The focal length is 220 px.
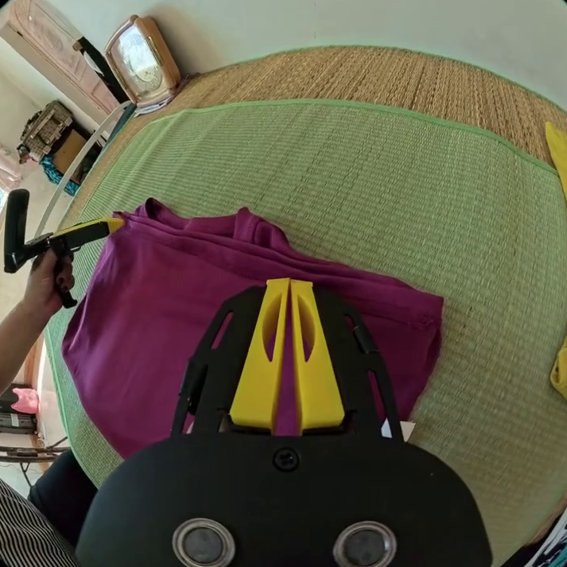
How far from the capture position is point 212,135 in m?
0.366

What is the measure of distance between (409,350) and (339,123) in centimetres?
30.2

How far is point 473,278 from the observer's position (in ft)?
0.505

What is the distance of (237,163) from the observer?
0.310 meters

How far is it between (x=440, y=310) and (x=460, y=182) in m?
0.151

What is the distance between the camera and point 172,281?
272mm

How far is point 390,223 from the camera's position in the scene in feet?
0.662

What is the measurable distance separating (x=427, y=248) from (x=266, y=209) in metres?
0.185

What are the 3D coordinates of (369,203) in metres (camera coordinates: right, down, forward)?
(0.091, -0.085, 0.217)

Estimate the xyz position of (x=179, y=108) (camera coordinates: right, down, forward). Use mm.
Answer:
(-317, -531, 508)

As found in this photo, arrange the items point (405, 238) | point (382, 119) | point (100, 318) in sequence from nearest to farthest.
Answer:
point (405, 238) → point (382, 119) → point (100, 318)

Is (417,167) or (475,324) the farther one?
(417,167)

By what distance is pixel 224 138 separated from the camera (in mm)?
347

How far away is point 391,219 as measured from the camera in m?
0.203

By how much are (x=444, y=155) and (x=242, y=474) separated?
1.057 feet

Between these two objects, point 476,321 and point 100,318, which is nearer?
point 476,321

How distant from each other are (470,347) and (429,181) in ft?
0.567

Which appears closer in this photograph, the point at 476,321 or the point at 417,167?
the point at 476,321

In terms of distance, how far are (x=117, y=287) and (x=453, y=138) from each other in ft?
1.803

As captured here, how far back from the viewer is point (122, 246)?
0.343 meters

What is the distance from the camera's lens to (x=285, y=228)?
0.245 m

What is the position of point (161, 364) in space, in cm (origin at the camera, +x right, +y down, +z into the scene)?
(-15.1, 9.9, 23.8)

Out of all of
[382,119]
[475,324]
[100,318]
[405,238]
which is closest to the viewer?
[475,324]
